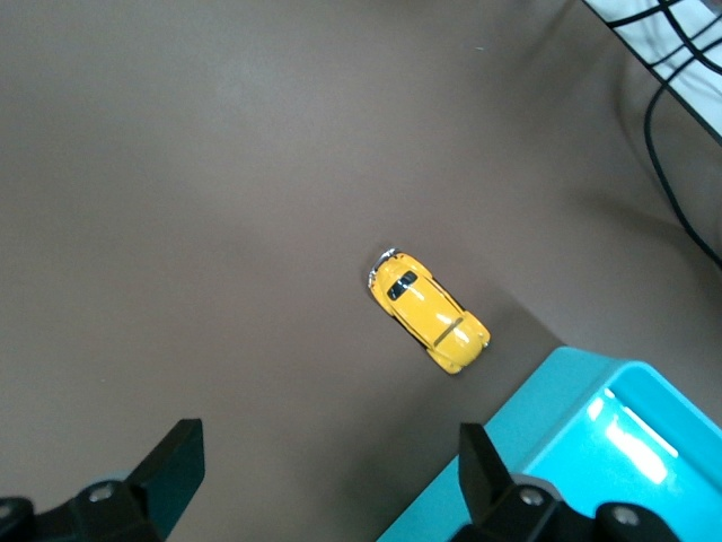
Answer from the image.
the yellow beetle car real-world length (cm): 11.0
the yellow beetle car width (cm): 4.2
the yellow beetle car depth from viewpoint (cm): 33.6
